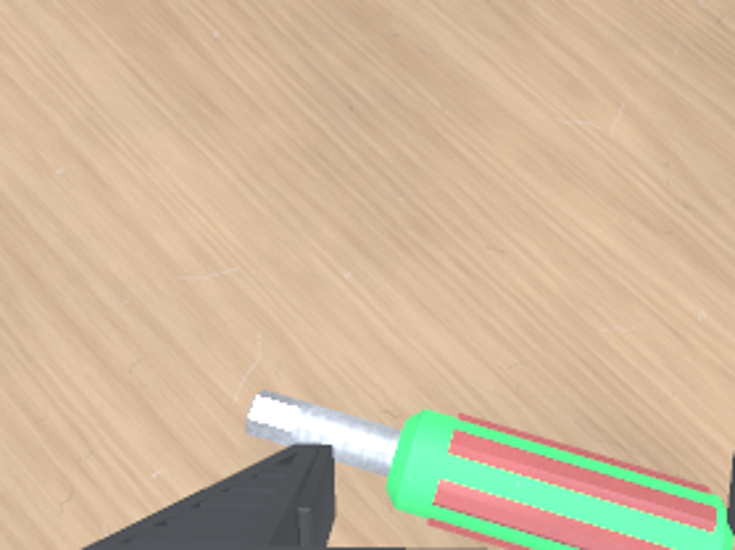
Operator: Check whether the point at (72,511) lies at a greater depth than the point at (725,130).
A: Yes
B: No
Robot: B
Operator: Check whether the point at (628,240) lies at a greater depth than the screwdriver at pixel (507,482).
A: No
B: Yes
Robot: B
Operator: Check whether the point at (591,372) lies at a greater depth than the point at (522,53).
A: No
B: Yes
Robot: A
Operator: Find the distance between the point at (420,203) and the camera.
A: 21 centimeters
B: 12 centimeters
Robot: A
